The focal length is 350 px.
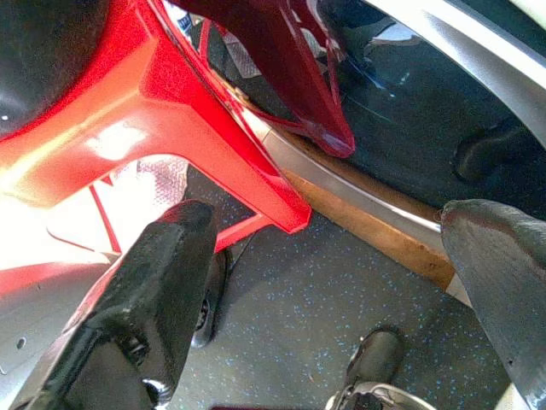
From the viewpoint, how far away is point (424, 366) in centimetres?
56.3

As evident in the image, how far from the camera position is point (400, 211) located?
68.4cm

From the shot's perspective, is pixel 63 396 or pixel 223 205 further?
pixel 223 205

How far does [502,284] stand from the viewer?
0.076m

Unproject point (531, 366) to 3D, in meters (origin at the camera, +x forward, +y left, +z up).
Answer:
(0.069, -0.051, -0.033)

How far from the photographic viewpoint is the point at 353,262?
61.5 cm

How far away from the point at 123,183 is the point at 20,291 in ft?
1.739

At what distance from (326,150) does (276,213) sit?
13.6cm

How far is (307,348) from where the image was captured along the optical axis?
1.990ft

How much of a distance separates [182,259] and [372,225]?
0.644 meters

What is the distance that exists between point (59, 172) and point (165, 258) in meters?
0.262

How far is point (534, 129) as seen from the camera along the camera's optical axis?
0.574ft

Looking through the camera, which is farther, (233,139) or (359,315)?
(359,315)

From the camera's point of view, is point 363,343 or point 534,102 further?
point 363,343

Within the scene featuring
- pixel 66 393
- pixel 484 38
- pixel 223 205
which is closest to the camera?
pixel 66 393

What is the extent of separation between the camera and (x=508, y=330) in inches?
2.89

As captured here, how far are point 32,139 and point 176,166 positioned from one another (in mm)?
468

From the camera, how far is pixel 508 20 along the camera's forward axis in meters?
0.143

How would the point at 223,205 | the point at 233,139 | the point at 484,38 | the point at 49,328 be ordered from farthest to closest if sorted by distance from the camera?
the point at 223,205, the point at 233,139, the point at 49,328, the point at 484,38

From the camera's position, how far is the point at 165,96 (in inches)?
10.49

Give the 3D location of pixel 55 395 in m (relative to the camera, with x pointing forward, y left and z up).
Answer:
(0.060, 0.039, -0.035)

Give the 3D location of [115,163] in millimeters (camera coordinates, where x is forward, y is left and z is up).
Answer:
(293, 137, 31)

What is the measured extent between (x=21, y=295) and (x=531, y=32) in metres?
0.334
